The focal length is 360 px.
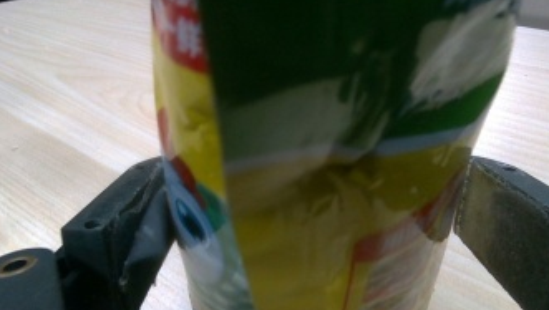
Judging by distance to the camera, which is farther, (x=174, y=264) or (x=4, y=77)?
(x=4, y=77)

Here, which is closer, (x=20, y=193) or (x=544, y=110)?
(x=20, y=193)

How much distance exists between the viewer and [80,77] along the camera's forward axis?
0.986 ft

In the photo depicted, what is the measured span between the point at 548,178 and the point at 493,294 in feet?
0.275

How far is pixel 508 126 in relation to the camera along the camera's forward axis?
214mm

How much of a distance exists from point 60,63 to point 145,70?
86 mm

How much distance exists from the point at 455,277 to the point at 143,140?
18.2 centimetres

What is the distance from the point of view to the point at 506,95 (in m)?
0.244

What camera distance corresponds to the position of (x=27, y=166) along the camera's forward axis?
0.682 feet

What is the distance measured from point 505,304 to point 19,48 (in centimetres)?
43.5

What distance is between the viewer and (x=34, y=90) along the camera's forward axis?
0.933ft

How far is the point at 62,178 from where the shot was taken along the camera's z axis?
198mm

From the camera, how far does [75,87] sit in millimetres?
286

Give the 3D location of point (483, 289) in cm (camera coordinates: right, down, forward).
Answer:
(7.9, 5.0, 13.3)

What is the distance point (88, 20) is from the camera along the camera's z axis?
41.8 centimetres

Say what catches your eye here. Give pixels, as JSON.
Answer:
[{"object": "bag", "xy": [324, 166]}]

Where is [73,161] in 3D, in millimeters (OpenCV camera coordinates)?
(-115, 4, 209)

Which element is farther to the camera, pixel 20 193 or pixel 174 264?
pixel 20 193
